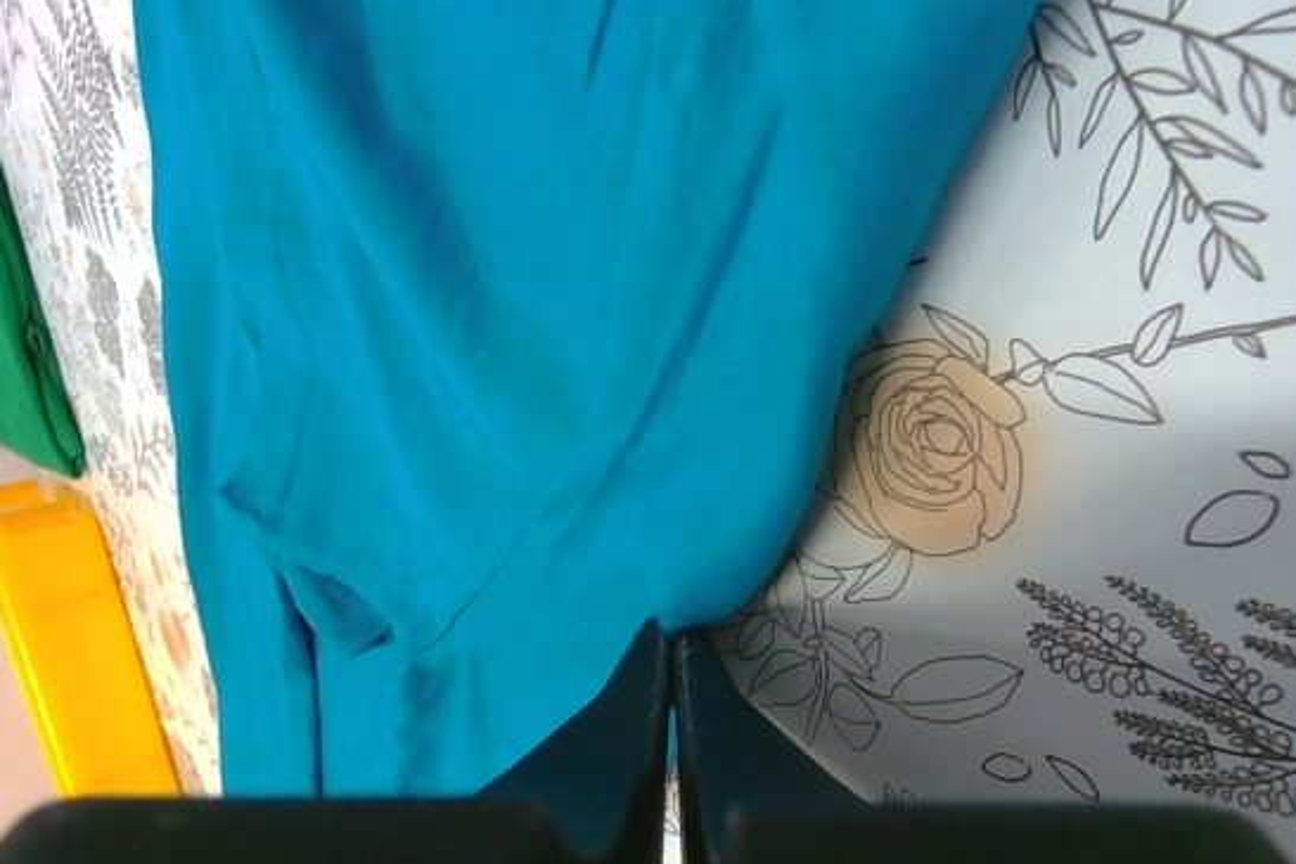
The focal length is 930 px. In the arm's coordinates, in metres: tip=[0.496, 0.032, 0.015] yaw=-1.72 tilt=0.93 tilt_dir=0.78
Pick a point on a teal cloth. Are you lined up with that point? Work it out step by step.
Teal cloth: pixel (536, 226)
Spot straight below the gripper: (695, 629)
Gap right in the image ≈ -0.037 m
Gap up in the image ≈ 0.061 m
Image right, in the arm's axes = (cos(yaw), sin(yaw)) = (cos(-1.72), sin(-1.72)) = (-0.149, -0.989)
Image up, in the arm's axes = (-sin(yaw), cos(yaw)) = (0.989, -0.149)
Move = gap right × image right + gap up × image up = -0.037 × (-0.149, -0.989) + 0.061 × (0.989, -0.149) = (0.066, 0.028) m
New position = tip + move = (0.496, 0.032) + (0.066, 0.028) = (0.562, 0.060) m
Distance to move = √(0.066² + 0.028²) = 0.072 m
Lined up (within 0.02 m)? 0.072 ≥ 0.02, so no
